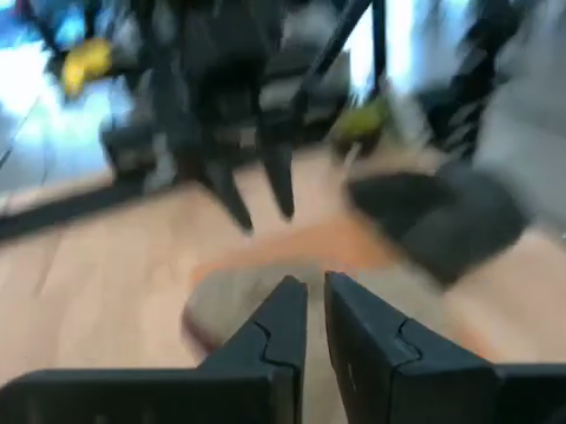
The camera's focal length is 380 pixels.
1. The hat located at (248,299) is how far from the camera?
Options: 92 centimetres | 17 centimetres | 30 centimetres | 53 centimetres
30 centimetres
2. Which is closer to the camera if you compare the spot at (501,214) and the spot at (79,227)?
Options: the spot at (79,227) | the spot at (501,214)
the spot at (501,214)
3. Give the depth of the spot at (459,204) relative to the camera.
Options: 26 centimetres | 44 centimetres
44 centimetres
4. Hey, which is nearer the camera, the spot at (19,251) or the spot at (53,173)?
Options: the spot at (53,173) | the spot at (19,251)
the spot at (19,251)
